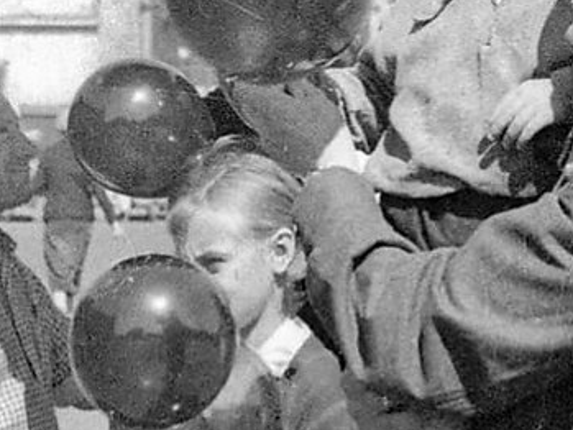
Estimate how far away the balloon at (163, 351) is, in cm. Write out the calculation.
Edges: (153, 253), (153, 429)
True span ≈ 24.8 cm
Apparent span = 429 - 253 = 176 px
Focal length ≈ 2130 px
Depth = focal length * true span / apparent span = 2130 * 24.8 / 176 = 300.1 cm
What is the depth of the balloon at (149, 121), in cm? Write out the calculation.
Edges: (66, 130), (213, 130)
True span ≈ 23.3 cm
Apparent span = 213 - 66 = 147 px
Depth = focal length * true span / apparent span = 2130 * 23.3 / 147 = 337.6 cm
